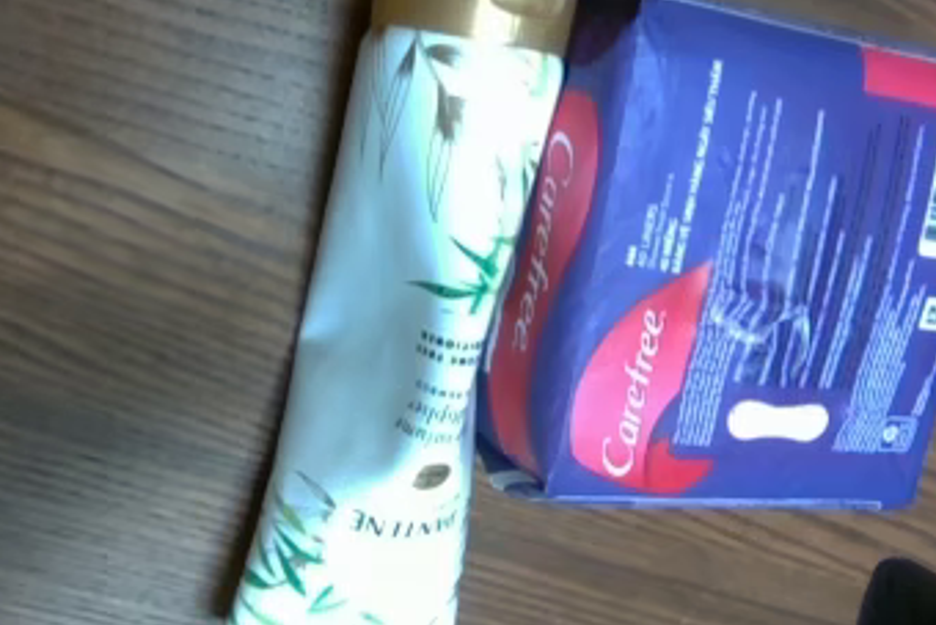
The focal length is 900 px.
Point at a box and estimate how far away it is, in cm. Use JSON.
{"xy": [722, 356], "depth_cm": 21.3}
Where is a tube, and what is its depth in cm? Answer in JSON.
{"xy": [345, 615], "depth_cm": 23.5}
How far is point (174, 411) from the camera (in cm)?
24.4
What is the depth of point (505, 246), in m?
0.20
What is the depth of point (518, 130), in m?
0.20
